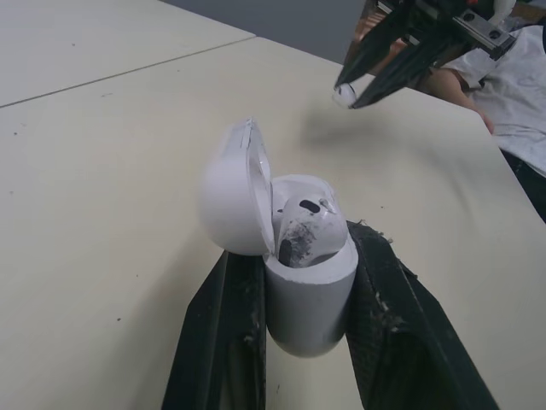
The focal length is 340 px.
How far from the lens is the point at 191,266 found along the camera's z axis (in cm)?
15.4

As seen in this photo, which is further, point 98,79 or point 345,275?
point 98,79

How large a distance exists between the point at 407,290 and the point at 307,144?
0.752 feet

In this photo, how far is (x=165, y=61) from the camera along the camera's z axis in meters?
0.356

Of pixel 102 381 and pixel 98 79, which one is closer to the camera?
pixel 102 381

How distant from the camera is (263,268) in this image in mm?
68

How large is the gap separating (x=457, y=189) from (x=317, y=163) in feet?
0.438

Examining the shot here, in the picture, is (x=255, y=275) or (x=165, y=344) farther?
(x=165, y=344)

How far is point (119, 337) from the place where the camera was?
121 mm

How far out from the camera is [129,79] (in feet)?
0.956

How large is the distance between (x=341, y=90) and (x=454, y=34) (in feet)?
0.245

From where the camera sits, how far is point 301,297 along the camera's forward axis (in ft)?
0.216

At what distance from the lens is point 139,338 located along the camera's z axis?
12.3cm

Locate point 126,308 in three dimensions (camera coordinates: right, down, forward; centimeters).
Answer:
(-5.8, 4.0, 13.1)

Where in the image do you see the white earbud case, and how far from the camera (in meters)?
(303, 283), 0.064 meters

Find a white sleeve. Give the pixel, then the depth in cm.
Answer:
[503, 69], 99.1 cm

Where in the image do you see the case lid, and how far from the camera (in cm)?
(232, 201), 6.1 cm

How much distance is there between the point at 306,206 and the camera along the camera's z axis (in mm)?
70

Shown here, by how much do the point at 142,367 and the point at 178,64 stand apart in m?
0.322

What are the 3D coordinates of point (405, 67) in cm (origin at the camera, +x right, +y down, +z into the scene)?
(8.0, -8.4, 20.2)
